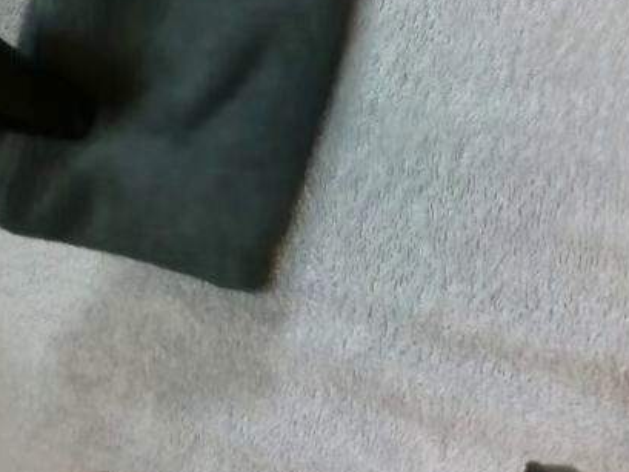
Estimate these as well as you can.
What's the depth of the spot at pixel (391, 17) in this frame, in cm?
approx. 38.6 centimetres
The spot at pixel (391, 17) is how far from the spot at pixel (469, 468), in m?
approx. 0.181 metres
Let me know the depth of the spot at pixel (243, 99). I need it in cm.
approx. 40.5 centimetres
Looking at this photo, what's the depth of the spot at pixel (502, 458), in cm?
approx. 32.2 centimetres
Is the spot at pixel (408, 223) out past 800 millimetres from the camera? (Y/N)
N
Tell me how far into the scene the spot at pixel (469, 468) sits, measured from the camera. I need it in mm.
approx. 328 millimetres
